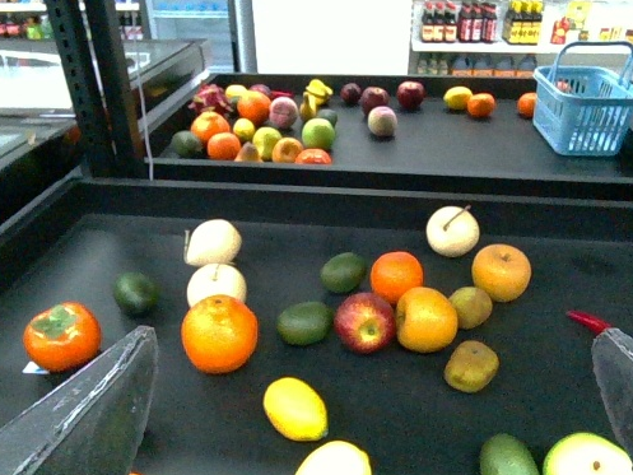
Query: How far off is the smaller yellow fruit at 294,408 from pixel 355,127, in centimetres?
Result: 108.7 centimetres
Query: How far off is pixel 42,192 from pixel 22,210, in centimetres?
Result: 12.6 centimetres
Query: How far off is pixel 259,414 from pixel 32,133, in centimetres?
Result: 81.4 centimetres
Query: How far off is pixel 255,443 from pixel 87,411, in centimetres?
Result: 54.4 centimetres
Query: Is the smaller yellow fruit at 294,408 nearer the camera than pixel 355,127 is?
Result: yes
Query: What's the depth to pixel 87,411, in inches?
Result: 3.0 inches
